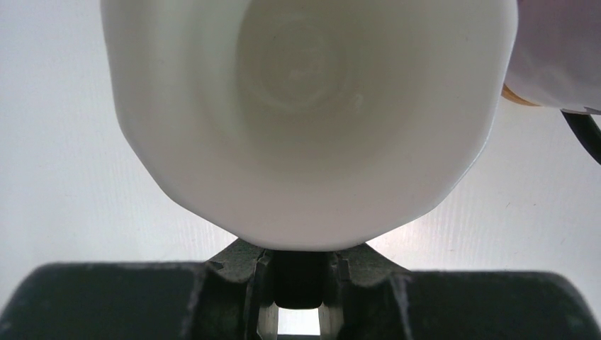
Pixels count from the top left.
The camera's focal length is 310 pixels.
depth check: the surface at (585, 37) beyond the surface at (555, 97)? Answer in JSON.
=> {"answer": false}
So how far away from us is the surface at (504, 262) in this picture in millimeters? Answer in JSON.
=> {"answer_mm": 253}
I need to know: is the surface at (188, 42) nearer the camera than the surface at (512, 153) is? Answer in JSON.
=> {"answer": true}
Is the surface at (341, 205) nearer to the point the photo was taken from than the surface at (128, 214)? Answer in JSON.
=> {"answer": true}
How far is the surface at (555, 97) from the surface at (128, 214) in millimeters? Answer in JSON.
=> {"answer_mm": 301}
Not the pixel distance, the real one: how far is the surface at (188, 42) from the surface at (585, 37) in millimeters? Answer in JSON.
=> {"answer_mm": 155}
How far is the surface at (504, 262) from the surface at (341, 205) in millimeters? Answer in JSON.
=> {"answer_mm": 248}
